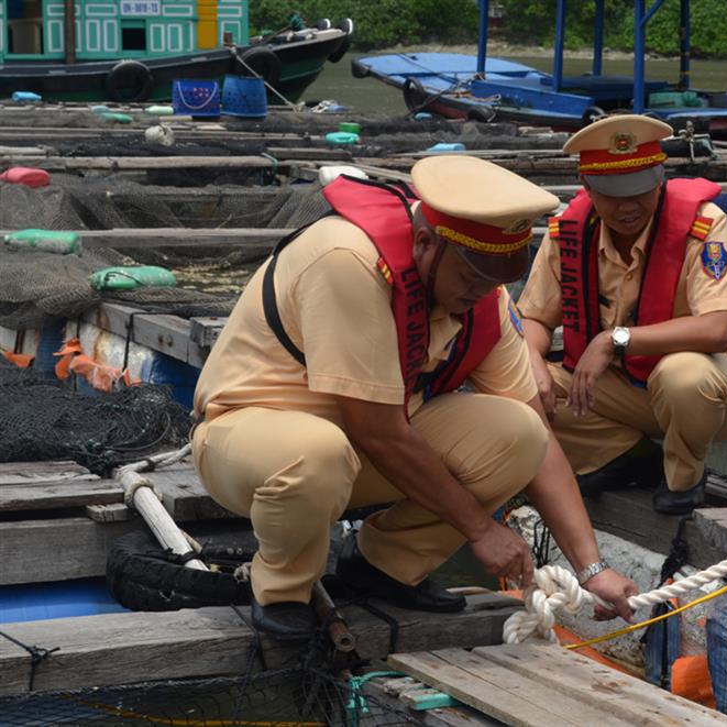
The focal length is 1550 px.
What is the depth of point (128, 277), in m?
6.602
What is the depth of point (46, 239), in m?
7.234
